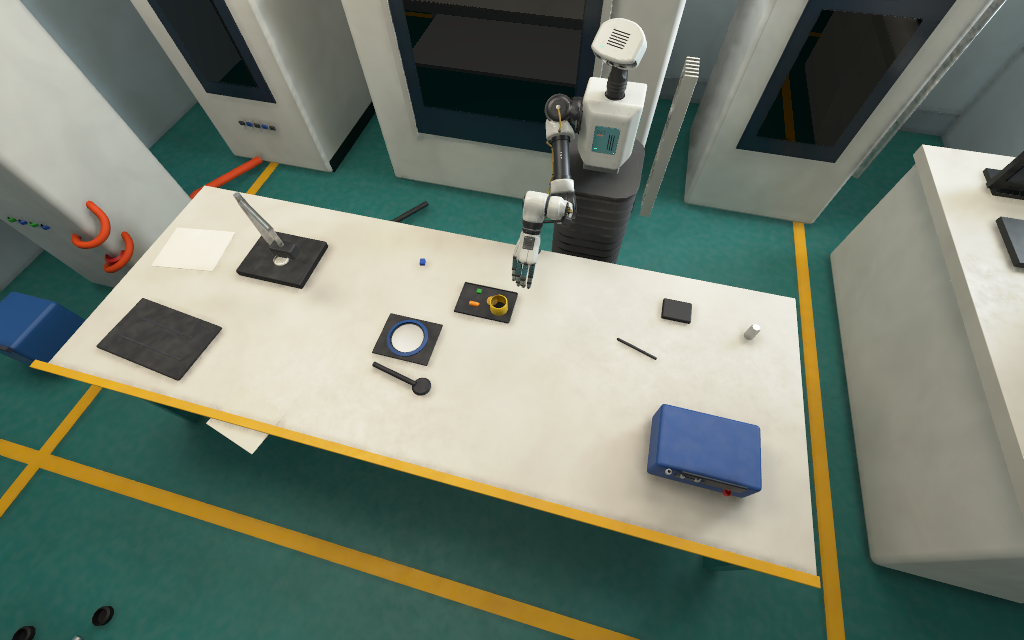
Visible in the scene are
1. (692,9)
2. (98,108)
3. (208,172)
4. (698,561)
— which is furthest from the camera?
(208,172)

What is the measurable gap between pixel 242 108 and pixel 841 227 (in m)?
4.11

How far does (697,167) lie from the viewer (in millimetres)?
2825

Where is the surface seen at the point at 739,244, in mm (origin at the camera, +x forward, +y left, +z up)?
(2876, -1493, 495)

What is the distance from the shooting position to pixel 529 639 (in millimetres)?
1818

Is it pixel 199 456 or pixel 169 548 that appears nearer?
pixel 169 548

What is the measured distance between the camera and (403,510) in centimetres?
208.2

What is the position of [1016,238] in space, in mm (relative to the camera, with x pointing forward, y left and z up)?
(1743, -2006, 324)

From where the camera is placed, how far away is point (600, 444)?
4.757 feet

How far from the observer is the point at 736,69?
234.3 centimetres

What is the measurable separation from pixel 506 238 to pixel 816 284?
6.419 ft

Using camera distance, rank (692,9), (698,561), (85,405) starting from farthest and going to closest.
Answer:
(692,9) > (85,405) > (698,561)

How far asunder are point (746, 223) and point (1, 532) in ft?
14.49

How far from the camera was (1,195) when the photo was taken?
6.723 feet

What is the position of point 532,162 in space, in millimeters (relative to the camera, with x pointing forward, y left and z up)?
(2805, -131, 1008)

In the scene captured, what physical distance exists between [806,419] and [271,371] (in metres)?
2.52

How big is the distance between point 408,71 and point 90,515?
2768 millimetres

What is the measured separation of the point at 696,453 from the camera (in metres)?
1.30

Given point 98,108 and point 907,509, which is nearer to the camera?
point 907,509

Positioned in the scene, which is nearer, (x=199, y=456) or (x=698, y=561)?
(x=698, y=561)

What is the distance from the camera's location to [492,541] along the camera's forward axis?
6.585 feet

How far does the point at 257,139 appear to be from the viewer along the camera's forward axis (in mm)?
3180

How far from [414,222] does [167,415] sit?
1.80 m
